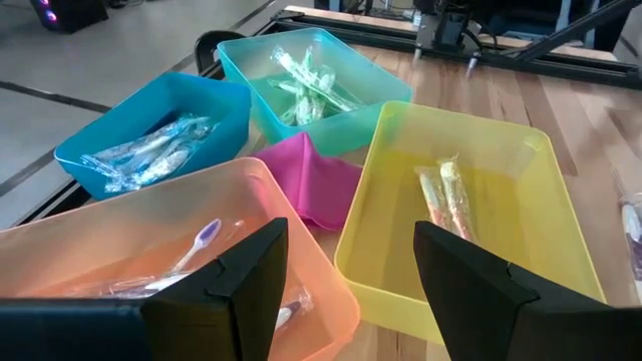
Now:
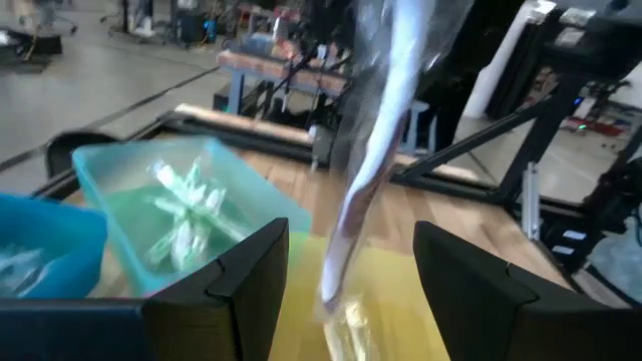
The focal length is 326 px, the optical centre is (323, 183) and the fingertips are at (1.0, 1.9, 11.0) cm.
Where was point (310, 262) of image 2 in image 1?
[410, 128]
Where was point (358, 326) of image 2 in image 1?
[451, 179]
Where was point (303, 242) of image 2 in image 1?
[406, 110]
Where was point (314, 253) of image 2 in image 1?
[417, 120]
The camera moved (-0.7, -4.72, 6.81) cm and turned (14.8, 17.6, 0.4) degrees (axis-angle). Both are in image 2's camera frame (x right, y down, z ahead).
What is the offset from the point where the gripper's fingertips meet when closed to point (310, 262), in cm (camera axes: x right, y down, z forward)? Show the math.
Same point in image 1: (410, 128)
Lens distortion: small
Corrected for the turn = (410, 128) rotated by (-14.8, -17.6, -0.4) degrees = (307, 214)
Disparity in y = 214 - 262 = -48 px
Pixels from centre = 214 - 183 = 31 px
Depth = (focal length * move down - pixels from centre * move ahead) / disparity = (326 * (-4.72) - 31 * 6.81) / (-48) = (-1538.72 - 211.11) / (-48) = -1749.83 / (-48) = 36.5 cm
Right of the camera = (x - centre x) * depth / focal length = (310 - 323) * 36.5 / 326 = -1.5 cm
Down from the camera = (y - centre y) * depth / focal length = (262 - 183) * 36.5 / 326 = 8.8 cm
From the fingertips = (right, down, depth) - fingertips = (-1.5, 8.8, 36.5) - (1.0, 1.9, 11.0) = (-2.5, 6.9, 25.5) cm
Is that point where the fingertips would close? no
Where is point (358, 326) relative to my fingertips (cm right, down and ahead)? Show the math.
Same point in image 1: (451, 179)
Lens distortion: small
Corrected for the turn = (451, 179) rotated by (-14.8, -17.6, -0.4) degrees = (347, 262)
Disparity in y = 262 - 326 = -64 px
Pixels from centre = 262 - 183 = 79 px
Depth = (focal length * move down - pixels from centre * move ahead) / disparity = (326 * (-4.72) - 79 * 6.81) / (-64) = (-1538.72 - 537.99) / (-64) = -2076.71 / (-64) = 32.4 cm
Right of the camera: about 3.6 cm
Down from the camera: about 14.4 cm
From the fingertips = (right, down, depth) - fingertips = (3.6, 14.4, 32.4) - (1.0, 1.9, 11.0) = (2.6, 12.5, 21.4) cm
Is that point where the fingertips would close? no
